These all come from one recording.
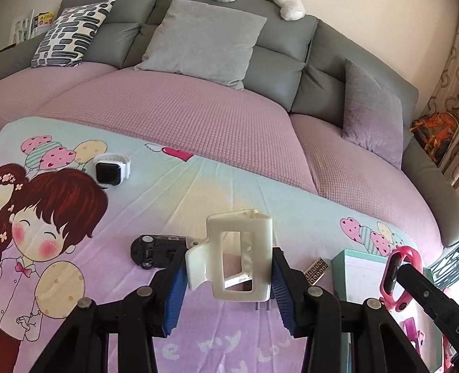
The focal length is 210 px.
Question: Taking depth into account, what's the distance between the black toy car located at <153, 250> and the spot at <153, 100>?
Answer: ~40.9 cm

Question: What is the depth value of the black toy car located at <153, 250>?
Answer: ~17.9 cm

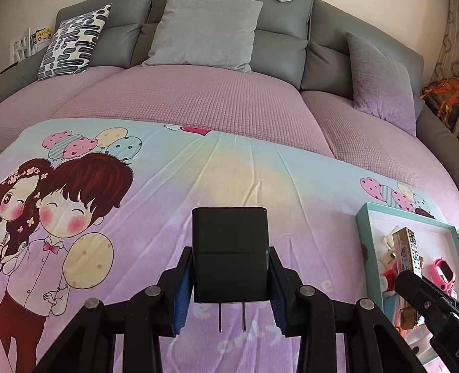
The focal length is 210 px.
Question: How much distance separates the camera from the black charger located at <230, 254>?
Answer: ~9.8 cm

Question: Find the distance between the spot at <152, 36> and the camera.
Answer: ~71.4 cm

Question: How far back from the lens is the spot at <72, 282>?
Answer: ~14.5 cm

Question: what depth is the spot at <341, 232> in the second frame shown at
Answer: ~23.4 cm

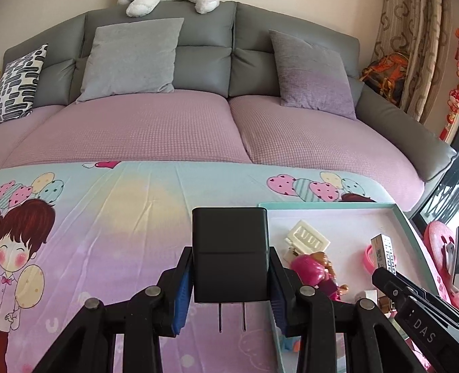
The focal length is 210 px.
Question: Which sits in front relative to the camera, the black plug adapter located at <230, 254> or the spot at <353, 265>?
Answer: The black plug adapter located at <230, 254>

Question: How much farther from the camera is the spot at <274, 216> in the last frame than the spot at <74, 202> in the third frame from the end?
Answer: 8.9 cm

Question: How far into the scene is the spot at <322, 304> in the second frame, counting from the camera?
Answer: ~6.5 cm

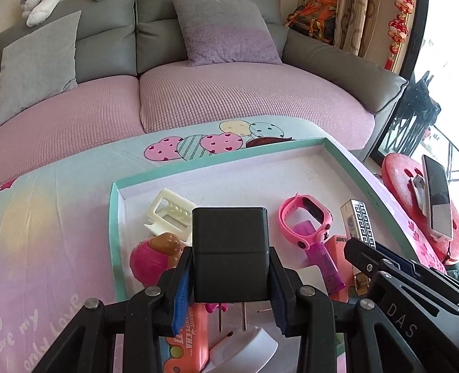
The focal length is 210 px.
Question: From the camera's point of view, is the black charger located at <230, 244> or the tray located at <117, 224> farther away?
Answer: The tray

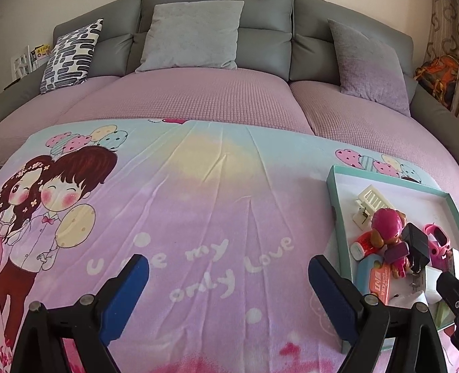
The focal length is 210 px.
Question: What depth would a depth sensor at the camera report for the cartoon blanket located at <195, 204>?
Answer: ~23.5 cm

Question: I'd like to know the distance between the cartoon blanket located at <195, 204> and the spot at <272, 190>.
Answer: ~9.7 cm

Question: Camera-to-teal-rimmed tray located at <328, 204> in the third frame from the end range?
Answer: ~29.1 cm

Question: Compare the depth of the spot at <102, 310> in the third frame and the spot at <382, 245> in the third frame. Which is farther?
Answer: The spot at <382, 245> in the third frame

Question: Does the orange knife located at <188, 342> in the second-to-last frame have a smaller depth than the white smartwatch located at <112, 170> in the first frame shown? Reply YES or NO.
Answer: YES

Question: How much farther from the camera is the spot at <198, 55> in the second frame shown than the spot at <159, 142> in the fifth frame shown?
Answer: 30.7 cm

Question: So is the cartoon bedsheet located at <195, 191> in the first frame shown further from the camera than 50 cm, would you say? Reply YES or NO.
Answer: NO

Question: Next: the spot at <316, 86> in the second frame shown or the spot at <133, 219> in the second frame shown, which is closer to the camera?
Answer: The spot at <133, 219> in the second frame shown

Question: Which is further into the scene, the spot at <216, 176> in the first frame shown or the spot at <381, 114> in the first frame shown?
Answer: The spot at <381, 114> in the first frame shown

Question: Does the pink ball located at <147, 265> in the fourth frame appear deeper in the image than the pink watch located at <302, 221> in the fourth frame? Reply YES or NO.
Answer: NO

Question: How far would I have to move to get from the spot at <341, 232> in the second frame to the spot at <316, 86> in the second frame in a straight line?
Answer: ~77.9 cm

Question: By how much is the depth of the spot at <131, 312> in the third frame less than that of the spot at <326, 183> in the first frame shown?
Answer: 40.3 cm

